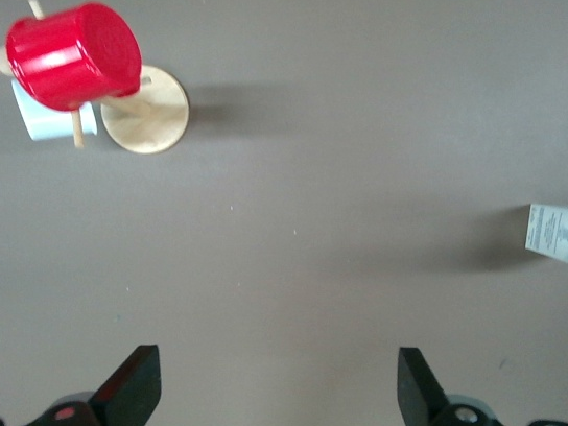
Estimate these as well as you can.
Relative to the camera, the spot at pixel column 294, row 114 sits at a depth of 60.1 cm.
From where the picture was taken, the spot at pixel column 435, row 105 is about 59.3 cm away.
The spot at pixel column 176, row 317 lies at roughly 64.5 cm from the camera.
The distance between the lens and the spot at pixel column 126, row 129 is 60.0 cm.
